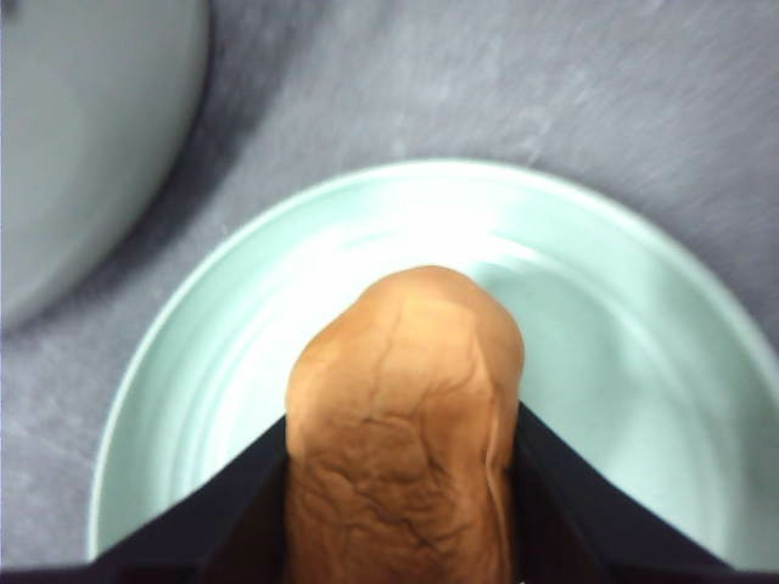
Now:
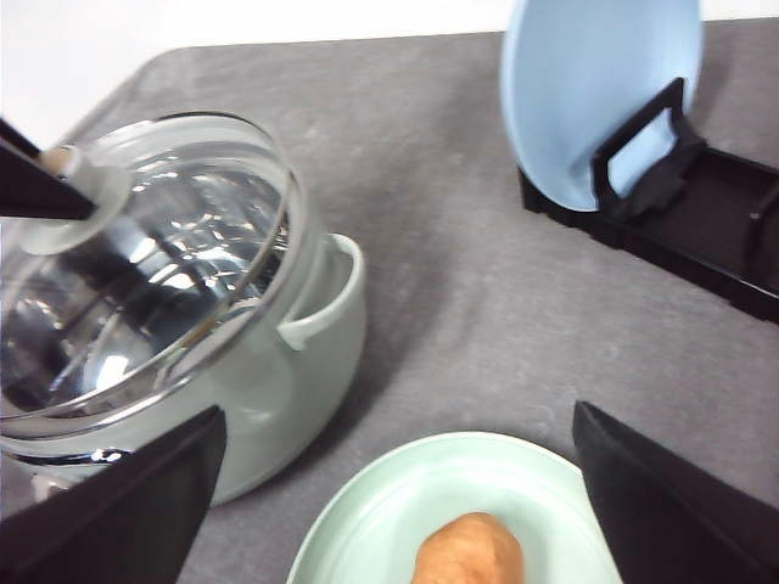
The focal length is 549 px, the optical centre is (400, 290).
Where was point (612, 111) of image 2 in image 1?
out of view
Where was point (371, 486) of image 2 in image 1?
[235, 280]
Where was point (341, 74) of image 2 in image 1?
out of view
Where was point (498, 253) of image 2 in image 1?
out of view
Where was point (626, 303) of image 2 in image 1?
out of view
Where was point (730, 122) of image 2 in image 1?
out of view
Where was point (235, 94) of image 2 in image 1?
out of view
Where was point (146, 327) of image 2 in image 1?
out of view
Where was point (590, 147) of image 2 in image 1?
out of view
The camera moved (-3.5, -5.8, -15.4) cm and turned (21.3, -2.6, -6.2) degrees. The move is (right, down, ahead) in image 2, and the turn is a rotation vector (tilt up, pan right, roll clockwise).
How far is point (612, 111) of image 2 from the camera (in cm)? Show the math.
Match in image 1: out of view, so can't triangulate
Depth by eye ≈ 43.4 cm
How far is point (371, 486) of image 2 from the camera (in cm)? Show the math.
Match in image 1: (235, 280)
Lens distortion: small
With the camera's turn undone = (235, 280) rotated by (-21.3, 2.6, 6.2) degrees = (244, 473)
Disparity in x = 244 - 371 = -127 px
Pixels from centre = 244 - 400 = -156 px
Depth = (focal length * move right - pixels from centre * move ahead) / disparity = (549 * (-3.5) - (-156) * (-15.4)) / (-127) = (-1921.5 - 2402.4) / (-127) = -4323.9 / (-127) = 34.0 cm
